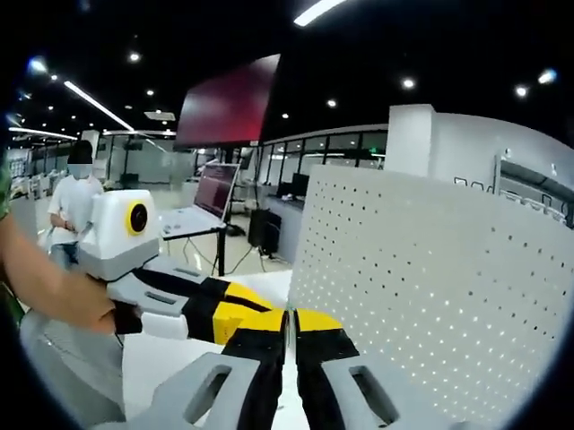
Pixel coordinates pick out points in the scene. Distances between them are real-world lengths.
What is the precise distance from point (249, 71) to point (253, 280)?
0.739 m

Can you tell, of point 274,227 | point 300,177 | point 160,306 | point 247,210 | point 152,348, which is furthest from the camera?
point 247,210

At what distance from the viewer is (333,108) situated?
3.505m

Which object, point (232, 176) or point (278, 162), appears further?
point (278, 162)

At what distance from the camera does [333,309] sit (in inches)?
13.39

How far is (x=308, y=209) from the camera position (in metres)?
0.421

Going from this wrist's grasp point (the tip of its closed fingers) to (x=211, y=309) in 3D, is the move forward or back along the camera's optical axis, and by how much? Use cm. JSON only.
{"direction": "back", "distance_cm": 1.9}

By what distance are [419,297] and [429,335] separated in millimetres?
60

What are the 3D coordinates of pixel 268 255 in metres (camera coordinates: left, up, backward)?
(0.299, -0.477, -2.615)

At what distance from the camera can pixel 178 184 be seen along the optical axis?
4.939 metres

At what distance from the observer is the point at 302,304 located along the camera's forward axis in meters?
0.429

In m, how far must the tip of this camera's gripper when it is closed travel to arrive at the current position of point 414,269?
0.175

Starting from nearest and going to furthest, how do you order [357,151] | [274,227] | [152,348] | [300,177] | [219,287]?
[219,287], [152,348], [274,227], [300,177], [357,151]

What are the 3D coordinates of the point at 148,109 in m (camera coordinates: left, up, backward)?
(3.812, 3.023, -3.343)

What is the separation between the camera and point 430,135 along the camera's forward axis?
1.752 m

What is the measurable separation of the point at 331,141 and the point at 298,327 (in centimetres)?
486.6

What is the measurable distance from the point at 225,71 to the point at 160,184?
5.628 meters

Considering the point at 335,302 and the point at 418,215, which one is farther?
the point at 335,302

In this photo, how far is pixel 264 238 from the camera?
2.679 m

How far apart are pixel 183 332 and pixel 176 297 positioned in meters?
0.026

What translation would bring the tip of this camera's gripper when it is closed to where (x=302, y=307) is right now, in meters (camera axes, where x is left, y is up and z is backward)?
(-0.020, -0.155, -0.302)

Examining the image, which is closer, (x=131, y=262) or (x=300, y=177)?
(x=131, y=262)

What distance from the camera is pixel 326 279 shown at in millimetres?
364

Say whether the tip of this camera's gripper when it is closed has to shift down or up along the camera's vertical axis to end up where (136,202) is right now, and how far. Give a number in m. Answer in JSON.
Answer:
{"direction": "up", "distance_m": 0.070}

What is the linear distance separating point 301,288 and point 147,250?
36.4 centimetres

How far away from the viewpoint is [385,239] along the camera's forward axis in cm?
25.4

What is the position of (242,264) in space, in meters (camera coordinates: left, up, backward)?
(0.602, -0.547, -2.316)
